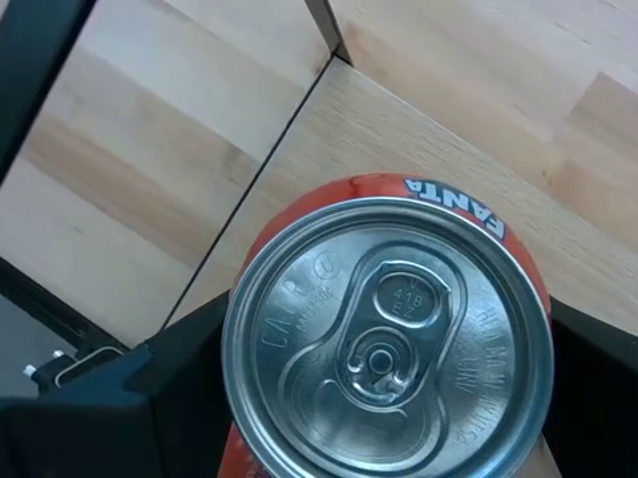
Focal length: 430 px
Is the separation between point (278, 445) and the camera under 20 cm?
yes
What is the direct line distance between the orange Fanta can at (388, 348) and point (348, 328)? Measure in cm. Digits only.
0.7
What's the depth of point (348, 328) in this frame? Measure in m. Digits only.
0.071
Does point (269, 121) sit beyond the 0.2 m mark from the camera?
yes
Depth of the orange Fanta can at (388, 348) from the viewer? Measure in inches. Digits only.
2.8
